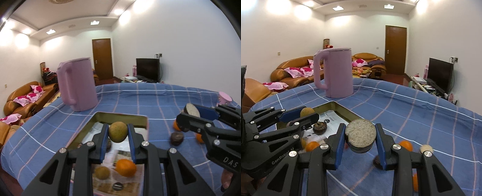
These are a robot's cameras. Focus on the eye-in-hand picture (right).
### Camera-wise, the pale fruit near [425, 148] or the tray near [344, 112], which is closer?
Going with the pale fruit.

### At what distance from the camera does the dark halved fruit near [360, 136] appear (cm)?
I'd say 10.3 cm.

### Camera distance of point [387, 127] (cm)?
It's about 29.1 cm away.

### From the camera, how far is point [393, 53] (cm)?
It's about 393.3 cm away.

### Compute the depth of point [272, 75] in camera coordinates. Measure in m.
Somewhere near 1.831 m.

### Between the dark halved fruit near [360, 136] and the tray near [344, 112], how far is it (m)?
I get 0.216 m.

